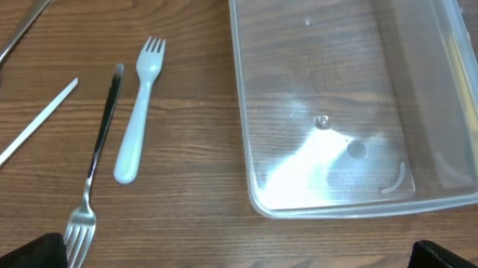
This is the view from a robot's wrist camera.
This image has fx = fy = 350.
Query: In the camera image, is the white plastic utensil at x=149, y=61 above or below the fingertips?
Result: In the camera image, the white plastic utensil at x=149, y=61 is above the fingertips.
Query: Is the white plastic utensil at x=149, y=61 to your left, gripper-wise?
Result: yes
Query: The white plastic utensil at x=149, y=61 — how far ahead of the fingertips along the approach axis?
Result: 284 millimeters along the approach axis.
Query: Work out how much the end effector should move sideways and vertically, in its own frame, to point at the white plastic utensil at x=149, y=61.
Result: Move the gripper 92 millimeters to the left and 25 millimeters down.
